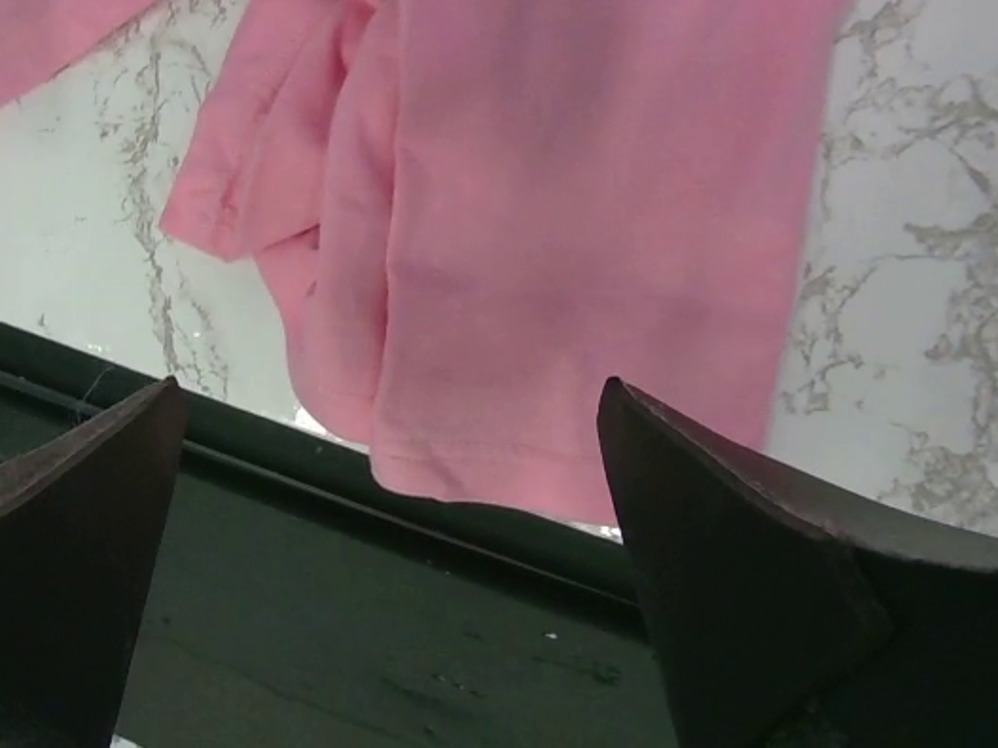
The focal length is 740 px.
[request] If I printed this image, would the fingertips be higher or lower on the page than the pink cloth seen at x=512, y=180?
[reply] Lower.
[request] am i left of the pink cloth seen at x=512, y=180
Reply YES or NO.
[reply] YES.
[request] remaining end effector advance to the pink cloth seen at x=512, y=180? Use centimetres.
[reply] 8.0 centimetres.
